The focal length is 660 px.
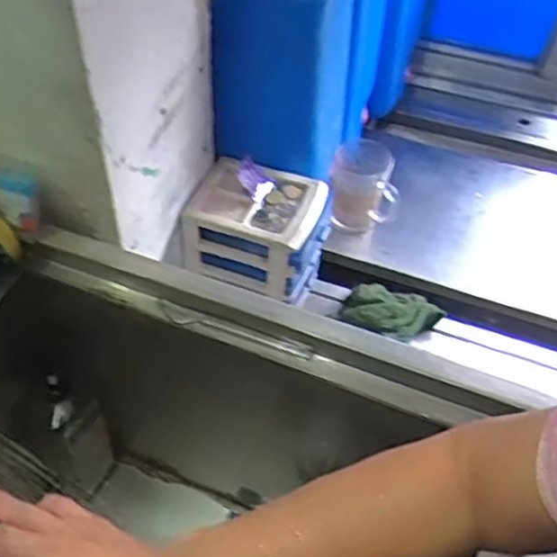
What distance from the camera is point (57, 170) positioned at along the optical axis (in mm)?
665

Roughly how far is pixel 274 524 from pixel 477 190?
87.9cm

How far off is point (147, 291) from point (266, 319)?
13.2 centimetres

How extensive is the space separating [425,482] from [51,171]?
0.478 metres

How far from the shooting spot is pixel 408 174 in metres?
1.143

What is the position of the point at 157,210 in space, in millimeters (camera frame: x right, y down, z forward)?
(-145, -81, 774)

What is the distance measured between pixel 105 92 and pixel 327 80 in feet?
1.281

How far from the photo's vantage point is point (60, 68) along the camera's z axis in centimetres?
57.8

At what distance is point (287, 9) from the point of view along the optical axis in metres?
0.803

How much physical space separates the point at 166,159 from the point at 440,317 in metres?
0.443

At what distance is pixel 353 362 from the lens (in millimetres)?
627

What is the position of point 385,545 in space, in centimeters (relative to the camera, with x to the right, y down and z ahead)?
(6.5, 16.3, 40.5)

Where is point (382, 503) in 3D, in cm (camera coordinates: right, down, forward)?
(6.4, 13.9, 41.0)

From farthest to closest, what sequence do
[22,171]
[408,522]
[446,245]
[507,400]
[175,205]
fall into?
[446,245], [175,205], [22,171], [507,400], [408,522]

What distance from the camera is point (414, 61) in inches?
53.66

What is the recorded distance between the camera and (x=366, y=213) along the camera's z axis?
1.032 metres

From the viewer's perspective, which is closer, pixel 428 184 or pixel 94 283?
pixel 94 283

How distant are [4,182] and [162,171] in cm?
17.6

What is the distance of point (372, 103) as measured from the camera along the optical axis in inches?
49.01

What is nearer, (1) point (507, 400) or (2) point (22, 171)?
(1) point (507, 400)

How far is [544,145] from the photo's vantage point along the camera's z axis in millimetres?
1316

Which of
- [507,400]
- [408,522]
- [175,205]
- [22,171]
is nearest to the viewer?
[408,522]

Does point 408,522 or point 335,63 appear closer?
point 408,522
